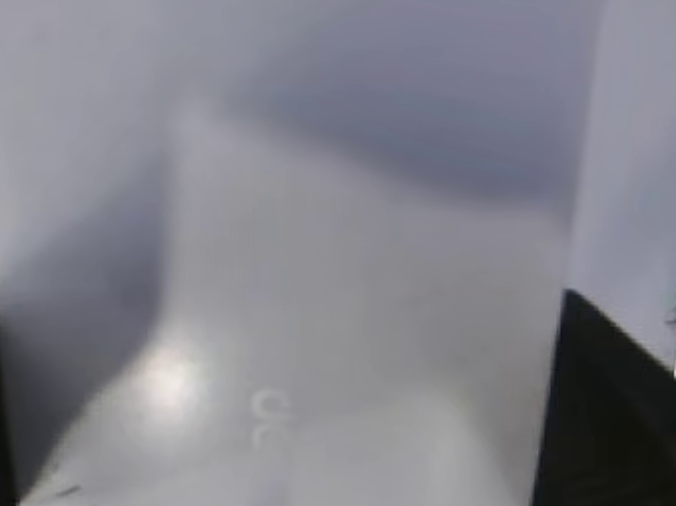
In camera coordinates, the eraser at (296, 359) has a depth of 10.7 centimetres.
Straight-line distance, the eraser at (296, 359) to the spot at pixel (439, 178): 2.5 centimetres.
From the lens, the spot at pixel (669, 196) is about 23.6 centimetres away.
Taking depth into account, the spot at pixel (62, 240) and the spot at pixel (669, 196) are 17.3 centimetres apart.
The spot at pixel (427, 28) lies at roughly 9.3 centimetres from the camera.
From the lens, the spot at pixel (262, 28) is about 9.2 centimetres away.
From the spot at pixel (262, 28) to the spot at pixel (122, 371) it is 4.1 centimetres.
